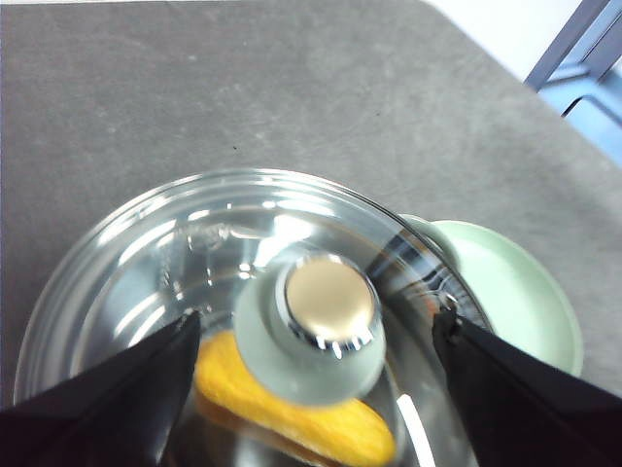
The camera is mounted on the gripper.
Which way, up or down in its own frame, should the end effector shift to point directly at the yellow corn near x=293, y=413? down
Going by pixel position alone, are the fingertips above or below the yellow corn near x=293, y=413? above
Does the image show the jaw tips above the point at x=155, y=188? no
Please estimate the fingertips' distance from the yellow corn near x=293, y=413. 0.153 meters
